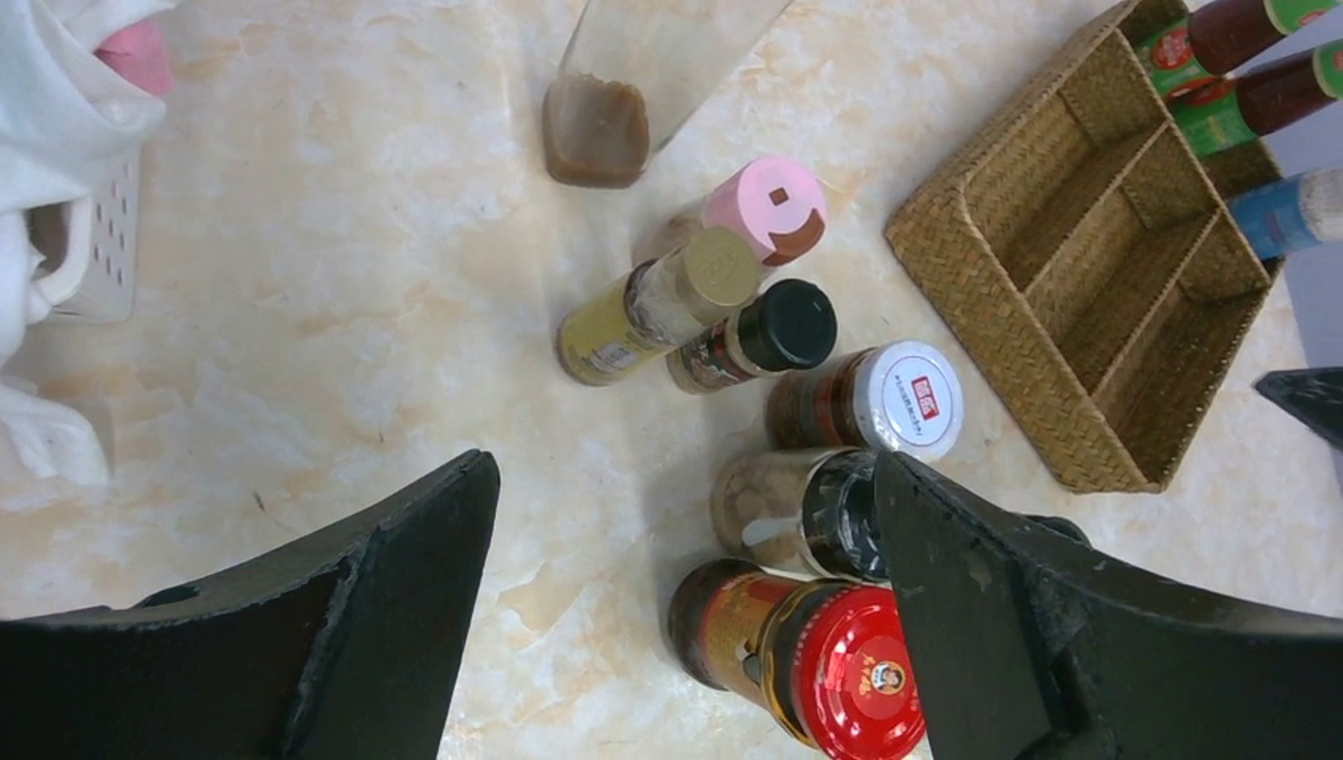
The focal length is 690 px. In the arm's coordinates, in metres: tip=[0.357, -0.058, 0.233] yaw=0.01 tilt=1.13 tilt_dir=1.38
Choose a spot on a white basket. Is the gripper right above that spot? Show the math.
White basket: pixel (81, 230)
Where the gripper would land: (512, 504)
Error right in the picture ≈ -0.157 m
Error up in the picture ≈ 0.080 m
Picture right, in the arm's axes = (cos(yaw), sin(yaw)) = (cos(0.01), sin(0.01)) = (1.000, 0.010)
Picture up, in the arm's axes = (-sin(yaw), cos(yaw)) = (-0.010, 1.000)
Move = error right × picture right + error up × picture up = -0.157 × (1.000, 0.010) + 0.080 × (-0.010, 1.000) = (-0.158, 0.078) m
New position = tip + move = (0.357, -0.058) + (-0.158, 0.078) = (0.199, 0.020) m
Length of the move = √((-0.158)² + 0.078²) = 0.176 m
Lined up (within 0.02 m)? 0.176 ≥ 0.02, so no
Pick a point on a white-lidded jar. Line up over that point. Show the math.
White-lidded jar: pixel (879, 399)
Where the gripper would land: (512, 504)
Error right in the picture ≈ 0.151 m
Error up in the picture ≈ 0.048 m
Picture right, in the arm's axes = (cos(yaw), sin(yaw)) = (cos(0.01), sin(0.01)) = (1.000, 0.010)
Picture up, in the arm's axes = (-sin(yaw), cos(yaw)) = (-0.010, 1.000)
Move = error right × picture right + error up × picture up = 0.151 × (1.000, 0.010) + 0.048 × (-0.010, 1.000) = (0.151, 0.050) m
New position = tip + move = (0.357, -0.058) + (0.151, 0.050) = (0.508, -0.008) m
Length of the move = √(0.151² + 0.050²) = 0.159 m
Lined up to begin with (within 0.02 m)? 0.159 ≥ 0.02, so no
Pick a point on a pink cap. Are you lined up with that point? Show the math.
Pink cap: pixel (767, 205)
Where the gripper would land: (512, 504)
Error right in the picture ≈ 0.083 m
Error up in the picture ≈ 0.127 m
Picture right, in the arm's axes = (cos(yaw), sin(yaw)) = (cos(0.01), sin(0.01)) = (1.000, 0.010)
Picture up, in the arm's axes = (-sin(yaw), cos(yaw)) = (-0.010, 1.000)
Move = error right × picture right + error up × picture up = 0.083 × (1.000, 0.010) + 0.127 × (-0.010, 1.000) = (0.082, 0.128) m
New position = tip + move = (0.357, -0.058) + (0.082, 0.128) = (0.439, 0.070) m
Length of the move = √(0.082² + 0.128²) = 0.152 m
Lined up (within 0.02 m)? 0.152 ≥ 0.02, so no
